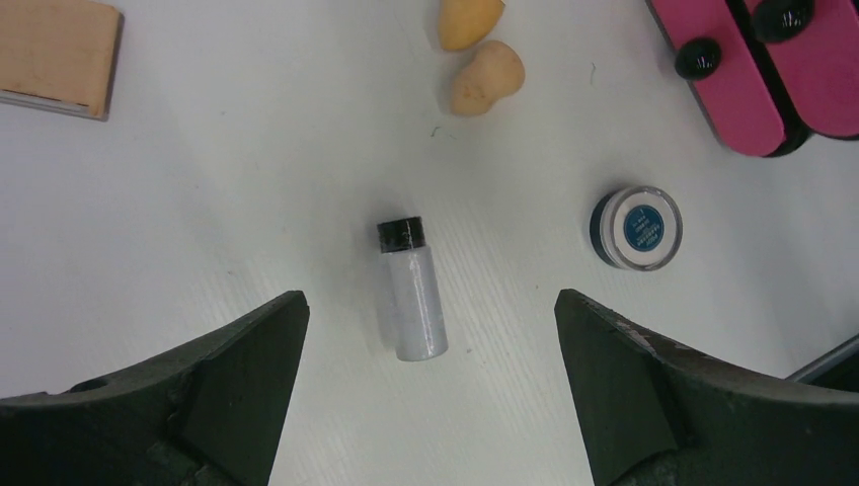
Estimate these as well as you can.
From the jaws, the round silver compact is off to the right as seen in the photo.
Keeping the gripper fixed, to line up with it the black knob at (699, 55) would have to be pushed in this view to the left.
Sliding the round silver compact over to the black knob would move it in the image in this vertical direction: up.
